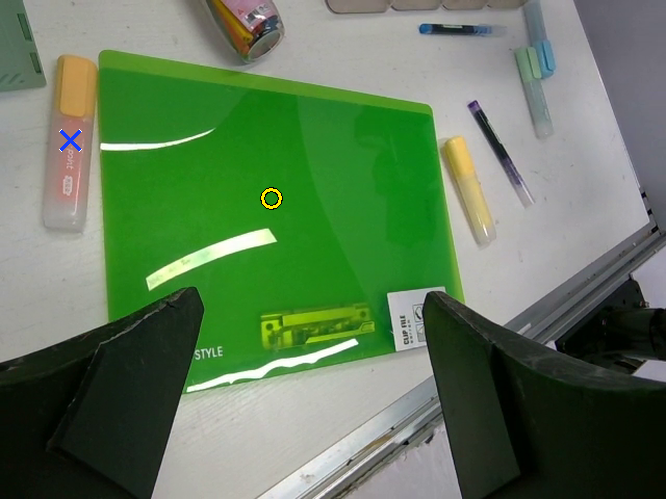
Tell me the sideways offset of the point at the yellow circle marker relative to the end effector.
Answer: left by 4.0 cm
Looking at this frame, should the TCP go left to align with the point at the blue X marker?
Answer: yes
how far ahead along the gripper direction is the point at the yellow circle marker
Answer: about 16.5 cm
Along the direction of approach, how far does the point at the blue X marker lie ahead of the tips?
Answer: about 14.0 cm
